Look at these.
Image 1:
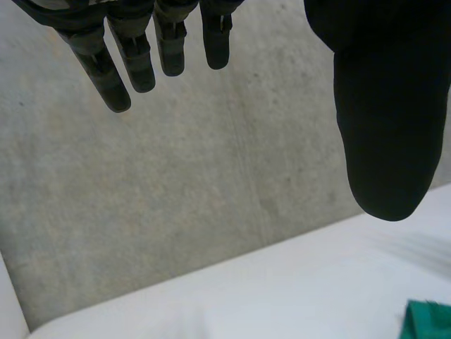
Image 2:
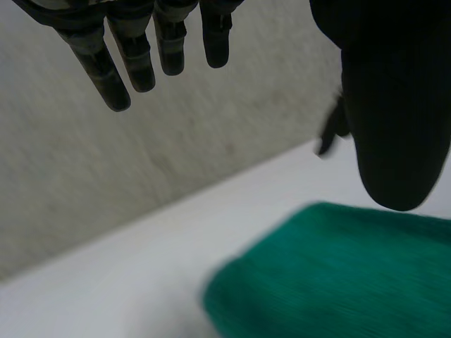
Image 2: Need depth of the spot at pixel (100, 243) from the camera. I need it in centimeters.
approx. 59.7cm
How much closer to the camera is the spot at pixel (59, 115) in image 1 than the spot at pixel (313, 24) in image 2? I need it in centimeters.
21.4cm
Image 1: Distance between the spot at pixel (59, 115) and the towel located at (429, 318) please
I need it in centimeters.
approx. 71.3cm
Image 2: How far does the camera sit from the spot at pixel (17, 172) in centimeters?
approx. 52.7cm
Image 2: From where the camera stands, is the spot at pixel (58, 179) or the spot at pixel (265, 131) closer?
the spot at pixel (58, 179)
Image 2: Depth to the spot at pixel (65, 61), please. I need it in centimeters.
approx. 54.8cm
